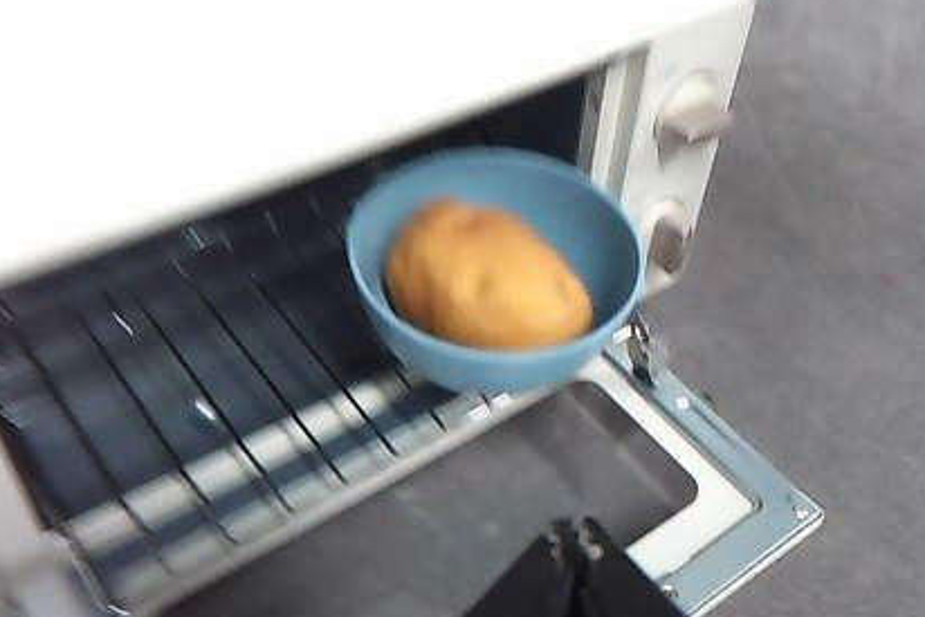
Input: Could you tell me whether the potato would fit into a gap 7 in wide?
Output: Yep.
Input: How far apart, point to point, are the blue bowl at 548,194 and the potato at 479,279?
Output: Approx. 3 in.
